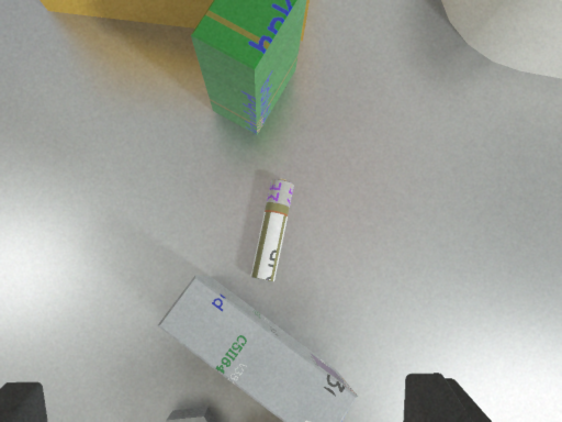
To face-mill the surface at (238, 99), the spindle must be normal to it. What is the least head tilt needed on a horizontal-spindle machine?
~0 degrees
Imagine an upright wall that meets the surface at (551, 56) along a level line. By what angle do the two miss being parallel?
~0 degrees
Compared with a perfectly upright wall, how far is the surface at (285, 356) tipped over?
~90 degrees
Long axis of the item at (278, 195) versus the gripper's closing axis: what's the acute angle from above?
~77 degrees
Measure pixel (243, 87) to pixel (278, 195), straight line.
~0.05 meters
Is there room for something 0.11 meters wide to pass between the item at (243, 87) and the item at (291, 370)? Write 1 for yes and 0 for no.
0
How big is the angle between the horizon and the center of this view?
~81 degrees
